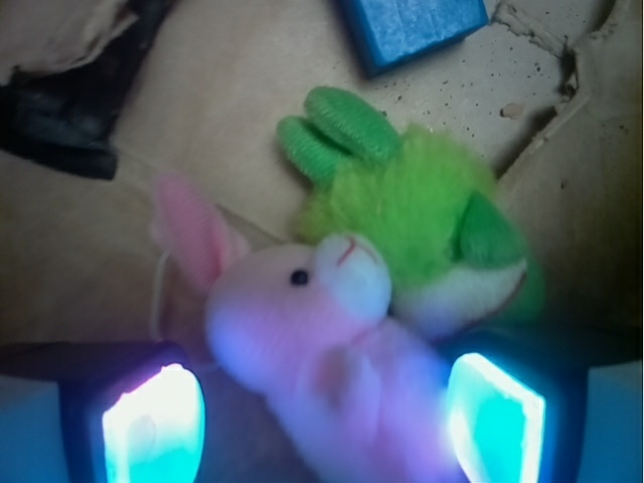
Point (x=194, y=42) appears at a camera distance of 8.8 cm.
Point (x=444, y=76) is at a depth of 9.0 cm.
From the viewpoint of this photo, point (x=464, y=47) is 8.8 cm away.
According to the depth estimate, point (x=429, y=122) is 9.2 cm from the camera.
